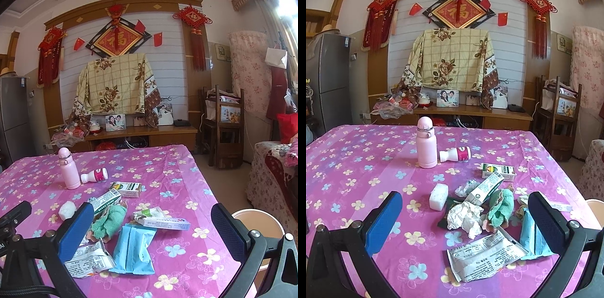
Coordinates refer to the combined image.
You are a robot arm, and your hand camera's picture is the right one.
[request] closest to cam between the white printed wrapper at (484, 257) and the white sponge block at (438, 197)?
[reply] white printed wrapper
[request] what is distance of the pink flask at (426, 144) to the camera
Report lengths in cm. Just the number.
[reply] 45.0
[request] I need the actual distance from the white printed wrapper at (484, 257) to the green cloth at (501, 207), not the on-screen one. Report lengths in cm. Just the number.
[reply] 12.7
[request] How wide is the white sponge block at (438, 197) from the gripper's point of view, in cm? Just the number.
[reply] 3.9
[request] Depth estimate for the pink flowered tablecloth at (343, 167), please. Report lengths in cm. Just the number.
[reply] 43.8
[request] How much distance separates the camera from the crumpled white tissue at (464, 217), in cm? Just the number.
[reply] 28.6
